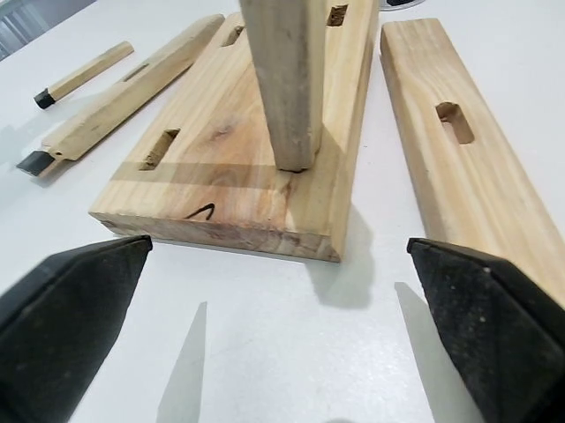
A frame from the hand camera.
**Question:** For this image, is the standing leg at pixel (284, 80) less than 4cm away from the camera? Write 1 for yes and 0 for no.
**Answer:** 0

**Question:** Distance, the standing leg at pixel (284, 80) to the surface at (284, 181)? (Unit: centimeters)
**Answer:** 4.5

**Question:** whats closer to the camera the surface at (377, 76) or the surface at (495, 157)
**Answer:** surface at (495, 157)

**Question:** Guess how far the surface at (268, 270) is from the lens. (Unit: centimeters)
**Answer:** 13.0

